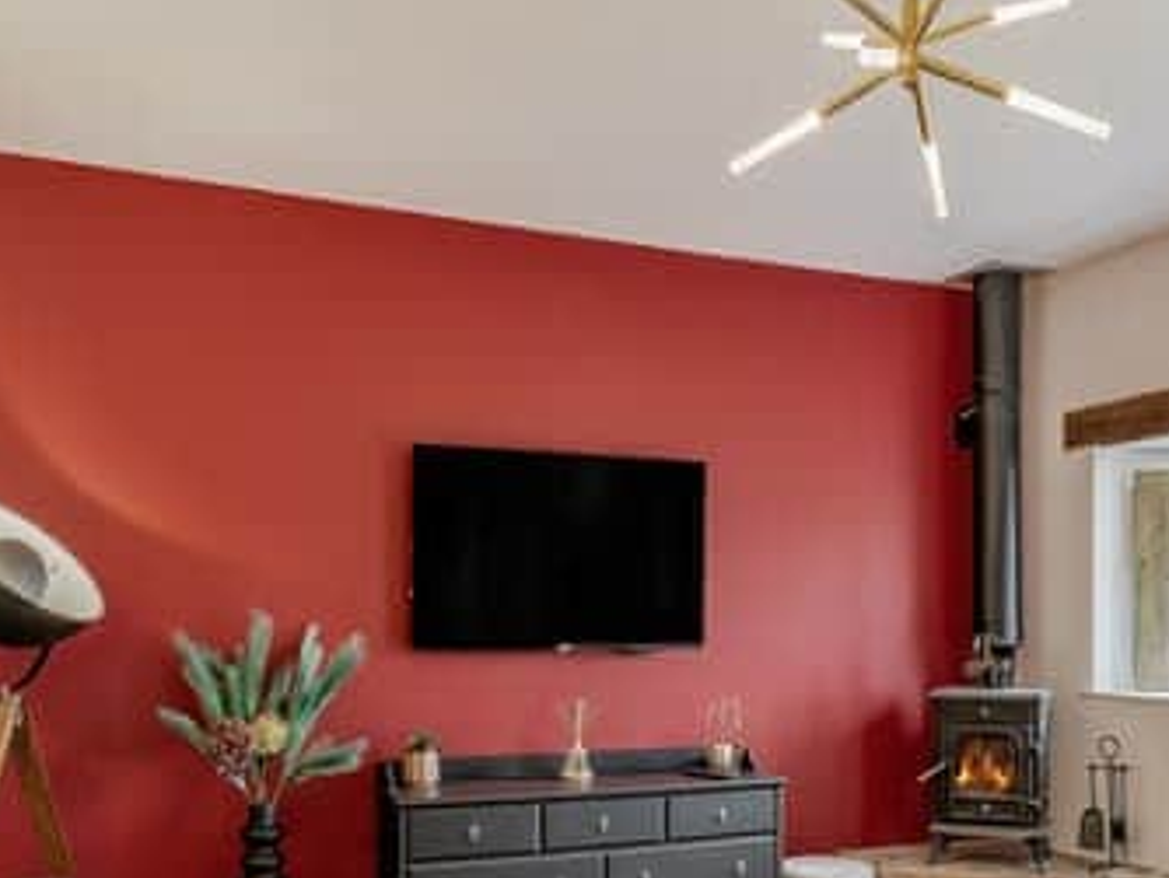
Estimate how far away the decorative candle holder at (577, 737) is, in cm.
456.6
